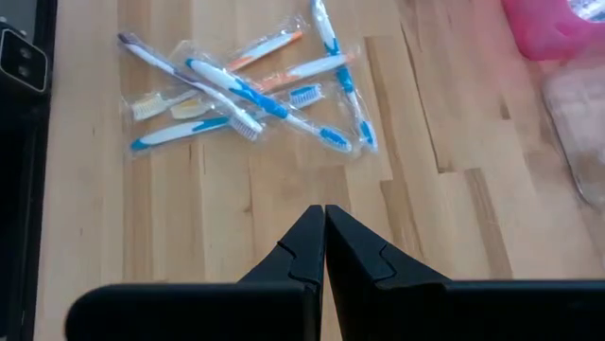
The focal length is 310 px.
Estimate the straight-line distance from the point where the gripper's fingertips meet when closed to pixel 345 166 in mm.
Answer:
183

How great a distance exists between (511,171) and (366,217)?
14.8 centimetres

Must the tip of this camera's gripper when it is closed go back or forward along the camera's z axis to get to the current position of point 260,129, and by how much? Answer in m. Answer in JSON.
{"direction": "forward", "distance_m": 0.174}

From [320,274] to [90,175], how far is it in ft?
0.965

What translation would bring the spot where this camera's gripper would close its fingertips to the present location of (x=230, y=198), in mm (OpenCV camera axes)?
(-75, 9, 169)

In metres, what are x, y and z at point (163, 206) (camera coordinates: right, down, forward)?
(-0.124, 0.034, 0.275)

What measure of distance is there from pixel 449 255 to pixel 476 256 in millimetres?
25

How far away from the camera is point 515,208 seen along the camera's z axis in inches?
11.10

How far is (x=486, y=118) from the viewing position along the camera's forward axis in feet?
0.998

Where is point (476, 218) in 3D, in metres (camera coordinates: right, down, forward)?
(0.160, 0.046, 0.279)

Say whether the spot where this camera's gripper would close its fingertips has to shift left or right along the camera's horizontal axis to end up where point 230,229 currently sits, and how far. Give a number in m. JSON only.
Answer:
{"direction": "left", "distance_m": 0.073}

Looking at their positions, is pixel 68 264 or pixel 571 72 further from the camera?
pixel 571 72

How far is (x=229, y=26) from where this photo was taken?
0.323 meters

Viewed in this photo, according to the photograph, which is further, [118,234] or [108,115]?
[108,115]

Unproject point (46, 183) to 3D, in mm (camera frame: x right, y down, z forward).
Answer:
(-232, 14, 278)

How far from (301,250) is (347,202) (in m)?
0.213

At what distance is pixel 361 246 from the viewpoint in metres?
0.074

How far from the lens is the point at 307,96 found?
293 millimetres

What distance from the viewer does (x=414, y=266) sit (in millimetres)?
65

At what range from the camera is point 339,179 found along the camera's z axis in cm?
28.5

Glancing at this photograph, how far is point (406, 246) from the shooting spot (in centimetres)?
27.1

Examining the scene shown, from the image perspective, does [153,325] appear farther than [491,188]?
No

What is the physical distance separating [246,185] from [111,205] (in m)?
0.122

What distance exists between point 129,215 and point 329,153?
0.619 ft

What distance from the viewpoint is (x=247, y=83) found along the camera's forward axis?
300 mm

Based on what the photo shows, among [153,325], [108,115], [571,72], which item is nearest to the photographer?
[153,325]

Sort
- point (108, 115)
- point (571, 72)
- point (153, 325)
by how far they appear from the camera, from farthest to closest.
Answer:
point (571, 72) > point (108, 115) > point (153, 325)
